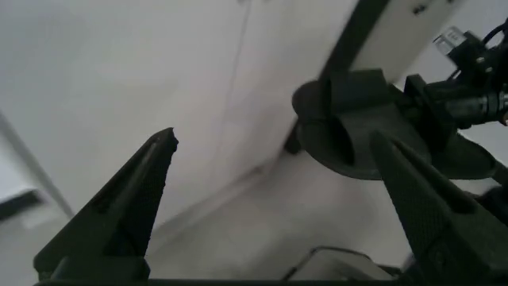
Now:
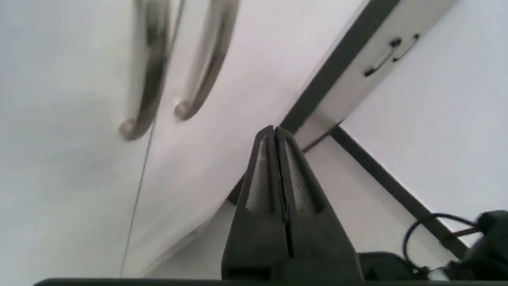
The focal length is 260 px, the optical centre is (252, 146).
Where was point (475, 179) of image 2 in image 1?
out of view
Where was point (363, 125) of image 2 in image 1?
[416, 66]
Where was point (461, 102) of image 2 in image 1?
out of view
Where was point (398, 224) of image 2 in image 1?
hidden
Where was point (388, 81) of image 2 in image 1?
[445, 14]
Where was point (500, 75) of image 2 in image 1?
out of view
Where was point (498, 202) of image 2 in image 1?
out of view
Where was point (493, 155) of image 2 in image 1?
out of view
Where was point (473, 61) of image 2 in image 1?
out of view
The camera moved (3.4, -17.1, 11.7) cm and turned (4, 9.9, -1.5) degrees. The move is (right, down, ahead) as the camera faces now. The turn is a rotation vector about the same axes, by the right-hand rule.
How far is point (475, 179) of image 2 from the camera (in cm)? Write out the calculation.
Same point in image 1: out of view, so can't triangulate
Estimated depth ~ 107.5 cm
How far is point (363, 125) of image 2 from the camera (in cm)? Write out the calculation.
Same point in image 1: (416, 66)
Lens distortion: small
Without the rotation = (416, 66) rotated by (-4, -9.9, 1.5) degrees = (358, 95)
Parallax in y = 95 - 125 = -30 px
Pixels from centre = 95 - 146 = -51 px
Depth = (focal length * move down - pixels from centre * move ahead) / parallax = (260 * (-17.1) - (-51) * 11.7) / (-30) = (-4446 - (-596.7)) / (-30) = -3849.3 / (-30) = 128.3 cm
